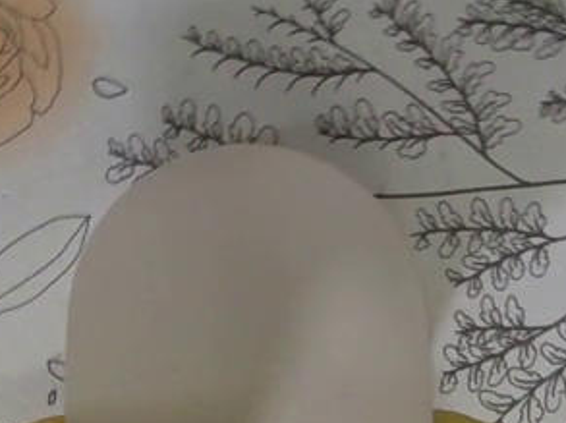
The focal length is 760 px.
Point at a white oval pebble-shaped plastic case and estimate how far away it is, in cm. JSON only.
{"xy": [248, 342], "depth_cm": 8.1}
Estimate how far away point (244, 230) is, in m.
0.083
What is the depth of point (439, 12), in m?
0.106
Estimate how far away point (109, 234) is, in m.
0.084
